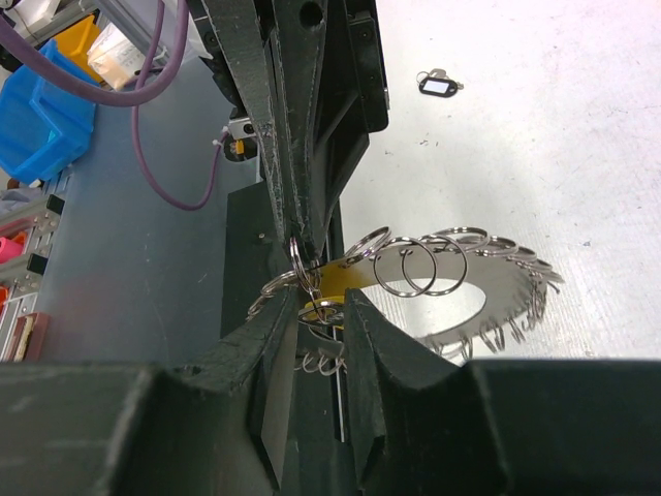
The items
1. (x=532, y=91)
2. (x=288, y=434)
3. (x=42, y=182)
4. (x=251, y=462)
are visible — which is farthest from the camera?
(x=42, y=182)

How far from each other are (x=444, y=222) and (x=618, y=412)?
391 mm

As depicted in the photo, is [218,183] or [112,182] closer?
[218,183]

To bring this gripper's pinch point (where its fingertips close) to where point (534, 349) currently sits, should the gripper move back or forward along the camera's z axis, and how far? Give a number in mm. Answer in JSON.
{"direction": "forward", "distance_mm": 179}

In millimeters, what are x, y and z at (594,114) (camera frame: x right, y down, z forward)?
(259, -129, 391)

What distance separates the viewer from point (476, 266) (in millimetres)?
155

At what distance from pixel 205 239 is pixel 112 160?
0.323 m

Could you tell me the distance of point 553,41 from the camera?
1.464 ft

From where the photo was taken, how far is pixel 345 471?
0.350 meters

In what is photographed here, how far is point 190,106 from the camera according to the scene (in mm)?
688

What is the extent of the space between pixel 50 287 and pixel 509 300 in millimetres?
703

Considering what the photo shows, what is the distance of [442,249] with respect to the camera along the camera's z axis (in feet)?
0.491

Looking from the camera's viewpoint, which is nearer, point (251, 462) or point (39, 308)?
point (251, 462)

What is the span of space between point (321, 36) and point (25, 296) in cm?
74.0

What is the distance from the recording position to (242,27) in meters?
0.138

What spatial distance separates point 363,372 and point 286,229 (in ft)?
0.201

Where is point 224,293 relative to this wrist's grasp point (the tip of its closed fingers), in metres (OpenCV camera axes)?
(-0.121, 0.038, 0.336)

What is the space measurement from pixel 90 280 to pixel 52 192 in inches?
11.05

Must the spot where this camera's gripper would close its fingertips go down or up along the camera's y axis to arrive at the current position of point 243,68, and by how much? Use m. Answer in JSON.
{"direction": "up", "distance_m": 0.080}

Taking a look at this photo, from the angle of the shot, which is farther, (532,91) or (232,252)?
(232,252)

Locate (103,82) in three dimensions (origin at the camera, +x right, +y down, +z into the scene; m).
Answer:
(-0.473, -0.346, 0.847)

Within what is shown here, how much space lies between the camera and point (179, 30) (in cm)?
24.4

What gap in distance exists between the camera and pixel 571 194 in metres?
0.368

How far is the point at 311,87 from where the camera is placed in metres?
0.135

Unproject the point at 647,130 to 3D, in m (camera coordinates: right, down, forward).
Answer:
(0.289, -0.105, 0.364)

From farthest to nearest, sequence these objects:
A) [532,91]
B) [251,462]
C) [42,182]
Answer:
[42,182]
[532,91]
[251,462]

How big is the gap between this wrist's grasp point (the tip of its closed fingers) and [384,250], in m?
0.029
